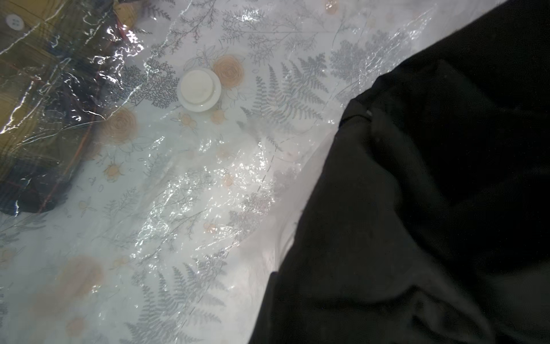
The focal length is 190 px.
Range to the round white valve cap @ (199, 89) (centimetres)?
24.7 centimetres
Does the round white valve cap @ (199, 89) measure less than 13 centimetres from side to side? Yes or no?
yes
